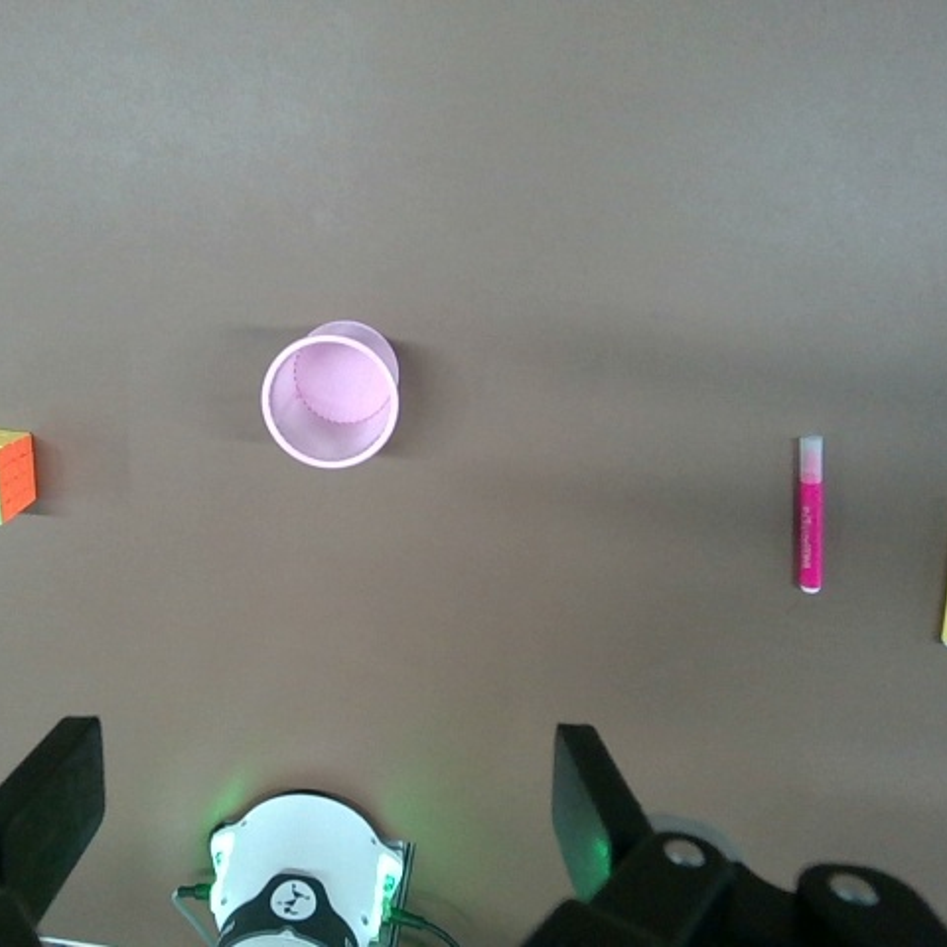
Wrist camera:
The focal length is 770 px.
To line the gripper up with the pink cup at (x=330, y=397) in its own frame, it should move 1 in left and 4 in up.
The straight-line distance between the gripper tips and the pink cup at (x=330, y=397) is 18 in.
